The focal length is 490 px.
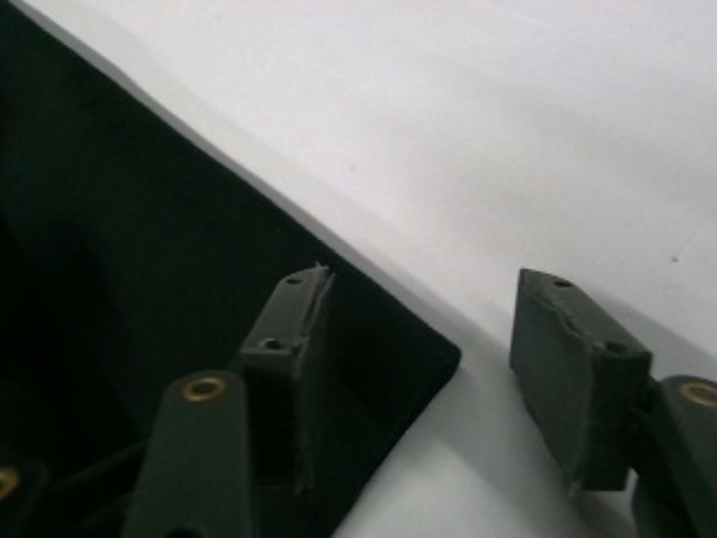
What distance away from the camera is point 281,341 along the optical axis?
0.073 metres

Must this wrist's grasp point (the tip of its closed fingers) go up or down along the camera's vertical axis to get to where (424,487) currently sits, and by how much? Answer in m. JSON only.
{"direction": "down", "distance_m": 0.043}

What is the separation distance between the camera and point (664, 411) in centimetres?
6.2

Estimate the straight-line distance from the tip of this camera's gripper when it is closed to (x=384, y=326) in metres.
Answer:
0.014

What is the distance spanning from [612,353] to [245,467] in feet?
0.165

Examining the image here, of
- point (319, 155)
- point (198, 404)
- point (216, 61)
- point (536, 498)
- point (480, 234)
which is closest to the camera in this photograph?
point (198, 404)

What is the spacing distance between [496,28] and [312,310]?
11.8cm

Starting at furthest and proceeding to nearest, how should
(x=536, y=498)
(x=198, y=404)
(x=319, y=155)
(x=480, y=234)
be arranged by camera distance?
1. (x=319, y=155)
2. (x=480, y=234)
3. (x=536, y=498)
4. (x=198, y=404)

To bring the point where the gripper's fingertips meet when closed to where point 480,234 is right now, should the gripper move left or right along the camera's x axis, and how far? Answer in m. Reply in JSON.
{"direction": "right", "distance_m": 0.020}

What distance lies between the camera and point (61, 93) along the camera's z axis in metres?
0.205

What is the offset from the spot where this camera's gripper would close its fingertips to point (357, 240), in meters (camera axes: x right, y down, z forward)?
(-0.013, -0.015, 0.028)

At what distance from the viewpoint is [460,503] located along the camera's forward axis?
106mm

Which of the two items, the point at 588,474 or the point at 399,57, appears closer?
the point at 588,474

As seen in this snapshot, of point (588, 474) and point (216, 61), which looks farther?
point (216, 61)

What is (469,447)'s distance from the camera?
109 millimetres

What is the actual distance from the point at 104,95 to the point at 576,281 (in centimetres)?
18.8

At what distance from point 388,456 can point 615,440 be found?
5.9cm

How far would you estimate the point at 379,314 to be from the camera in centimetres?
12.3

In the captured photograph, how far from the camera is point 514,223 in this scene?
12.5 centimetres

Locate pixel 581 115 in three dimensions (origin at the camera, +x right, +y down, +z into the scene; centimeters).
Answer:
(6.0, -4.2, 13.0)

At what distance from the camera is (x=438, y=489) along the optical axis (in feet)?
0.356

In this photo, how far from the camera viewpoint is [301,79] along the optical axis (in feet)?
0.560

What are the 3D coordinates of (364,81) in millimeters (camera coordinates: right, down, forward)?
(2, -62, 161)

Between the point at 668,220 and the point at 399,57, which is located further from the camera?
the point at 399,57

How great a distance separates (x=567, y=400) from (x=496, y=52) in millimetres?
114

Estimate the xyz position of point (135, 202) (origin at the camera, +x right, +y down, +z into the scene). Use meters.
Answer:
(-0.075, -0.022, 0.166)

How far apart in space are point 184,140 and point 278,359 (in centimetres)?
12.9
